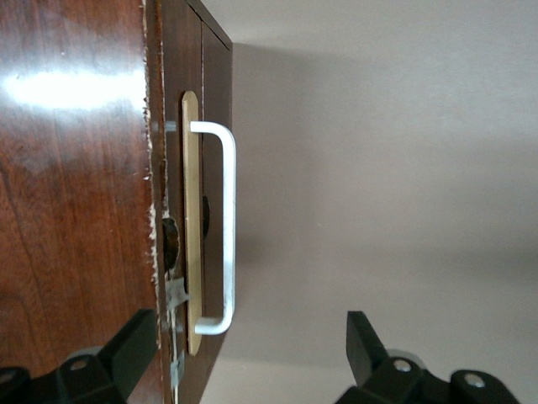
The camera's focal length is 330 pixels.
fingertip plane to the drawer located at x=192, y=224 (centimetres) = 8.5
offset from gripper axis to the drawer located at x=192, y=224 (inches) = left: 1.9, then up: 1.6
